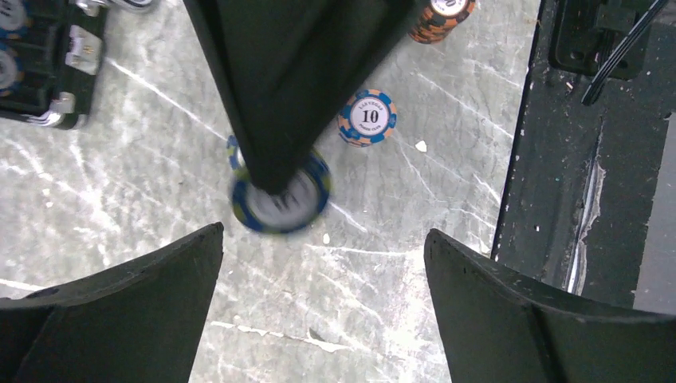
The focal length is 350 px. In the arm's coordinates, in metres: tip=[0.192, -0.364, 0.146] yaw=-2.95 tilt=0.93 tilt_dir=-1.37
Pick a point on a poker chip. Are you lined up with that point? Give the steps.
Poker chip: at (367, 117)
Where the gripper would land if lowered vertically: (330, 222)
Gap right in the image: about 0.025 m
Gap up in the image: about 0.079 m
Image right, in the arm's axes = (cos(yaw), sin(yaw)) = (cos(-2.95), sin(-2.95)) = (-0.982, -0.190)
Image up, in the arm's axes = (-sin(yaw), cos(yaw)) = (0.190, -0.982)
Move = gap right * image right + gap up * image up = 0.025 * (-0.982, -0.190) + 0.079 * (0.190, -0.982) = (-0.010, -0.082) m
New position = tip + move = (0.192, -0.364) + (-0.010, -0.082) = (0.182, -0.446) m
Distance to move = sqrt((-0.010)^2 + (-0.082)^2) = 0.083 m
Lined up (within 0.02 m)? 0.083 >= 0.02, so no
